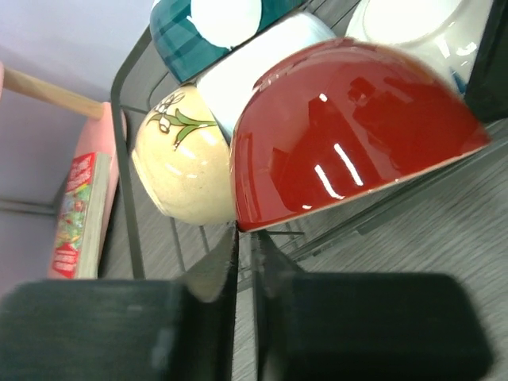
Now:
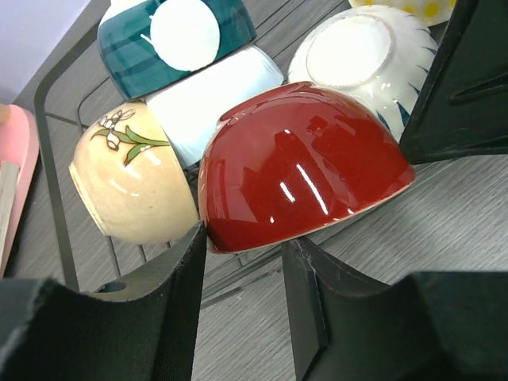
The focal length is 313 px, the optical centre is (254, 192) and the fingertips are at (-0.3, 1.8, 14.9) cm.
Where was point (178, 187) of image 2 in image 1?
[224, 167]
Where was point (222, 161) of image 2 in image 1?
[250, 135]
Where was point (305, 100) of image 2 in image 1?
[348, 57]
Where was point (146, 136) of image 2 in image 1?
[194, 117]
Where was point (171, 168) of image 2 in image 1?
[218, 148]
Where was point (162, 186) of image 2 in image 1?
[210, 166]
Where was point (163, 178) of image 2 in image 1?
[211, 159]
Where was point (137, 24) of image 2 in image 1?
[180, 4]
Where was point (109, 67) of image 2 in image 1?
[160, 53]
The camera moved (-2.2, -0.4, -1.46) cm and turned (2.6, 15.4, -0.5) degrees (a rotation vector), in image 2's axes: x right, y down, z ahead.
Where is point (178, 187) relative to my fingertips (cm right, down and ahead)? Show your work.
Same point in image 1: (224, 167)
Lens distortion: small
Corrected for the turn = (224, 167) rotated by (-2.6, -15.4, 0.5) degrees = (135, 180)
Disparity in x = 135 - 178 = -43 px
Pixels from centre = 135 - 254 = -119 px
Depth = (focal length * move right - pixels from centre * move ahead) / disparity = (313 * (-2.2) - (-119) * (-1.46)) / (-43) = (-688.6 - 173.74) / (-43) = -862.34 / (-43) = 20.1 cm
Right of the camera = (x - centre x) * depth / focal length = (178 - 254) * 20.1 / 313 = -4.9 cm
Down from the camera = (y - centre y) * depth / focal length = (187 - 192) * 20.1 / 313 = -0.3 cm
Offset = (right, down, depth) - fingertips = (-4.9, -0.3, 20.1) - (-0.3, 1.8, 14.9) = (-4.6, -2.1, 5.2) cm
Would closing now pinch that exact spot? no
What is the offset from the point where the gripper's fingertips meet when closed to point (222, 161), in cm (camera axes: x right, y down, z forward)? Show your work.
Same point in image 1: (250, 135)
Lens distortion: small
Corrected for the turn = (250, 135) rotated by (-2.6, -15.4, 0.5) degrees = (164, 147)
Disparity in x = 164 - 222 = -58 px
Pixels from centre = 164 - 254 = -90 px
Depth = (focal length * move right - pixels from centre * move ahead) / disparity = (313 * (-2.2) - (-90) * (-1.46)) / (-58) = (-688.6 - 131.4) / (-58) = -820 / (-58) = 14.1 cm
Right of the camera = (x - centre x) * depth / focal length = (222 - 254) * 14.1 / 313 = -1.4 cm
Down from the camera = (y - centre y) * depth / focal length = (161 - 192) * 14.1 / 313 = -1.4 cm
Offset = (right, down, depth) - fingertips = (-1.4, -1.4, 14.1) - (-0.3, 1.8, 14.9) = (-1.1, -3.2, -0.8) cm
Would closing now pinch that exact spot? no
